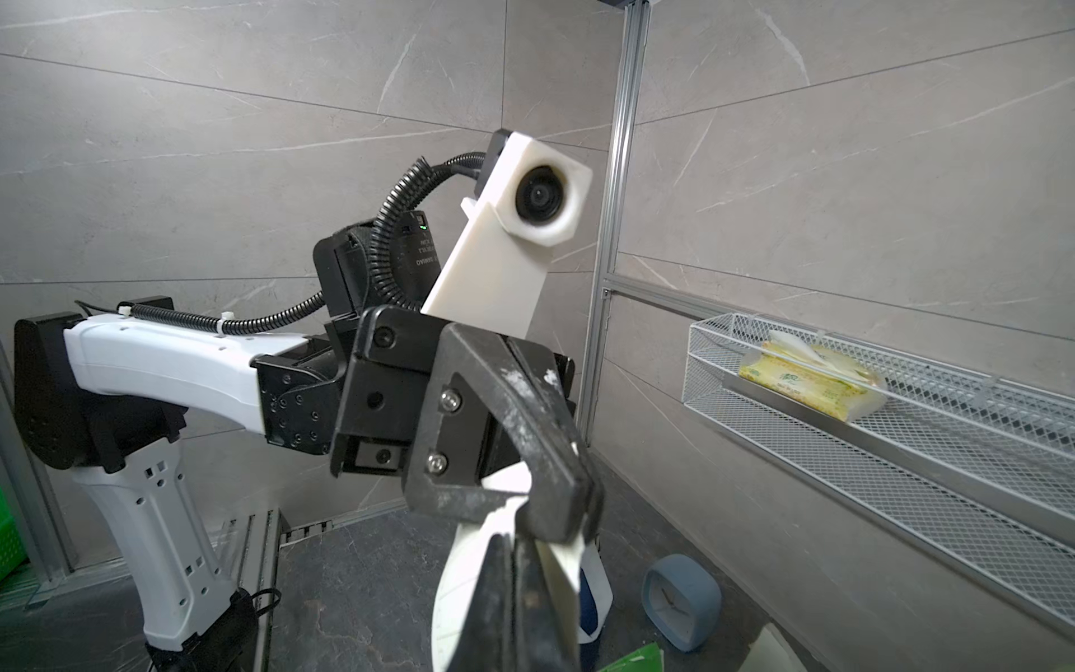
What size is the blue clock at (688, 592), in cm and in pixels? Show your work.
Real span ≈ 11.1 cm
Edges: (655, 627), (709, 572)
Span in the image = √((709 - 655)² + (627 - 572)²) = 77 px
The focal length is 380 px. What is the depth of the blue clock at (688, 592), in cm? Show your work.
Depth = focal length · real span / span in the image = 380 · 11.1 / 77 = 54.8 cm
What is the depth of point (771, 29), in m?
0.564
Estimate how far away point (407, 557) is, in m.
0.652
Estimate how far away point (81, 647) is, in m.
0.497
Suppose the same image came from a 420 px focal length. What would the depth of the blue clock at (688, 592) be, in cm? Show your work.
Depth = focal length · real span / span in the image = 420 · 11.1 / 77 = 60.5 cm
